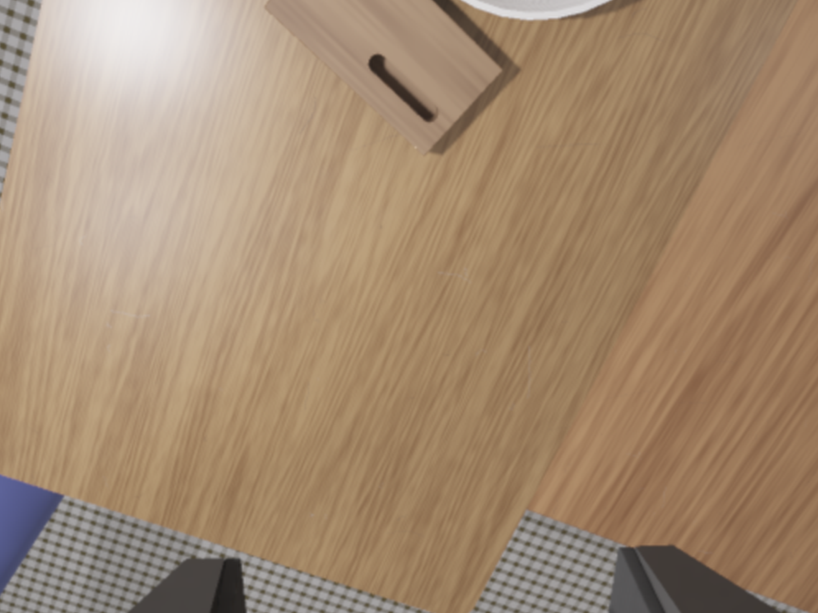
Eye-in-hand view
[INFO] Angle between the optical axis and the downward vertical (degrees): 20°
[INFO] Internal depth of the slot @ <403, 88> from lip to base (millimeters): 17 millimetres
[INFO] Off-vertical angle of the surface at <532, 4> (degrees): 34°
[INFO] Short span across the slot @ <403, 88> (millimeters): 9 millimetres
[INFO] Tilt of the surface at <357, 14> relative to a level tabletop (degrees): 0°
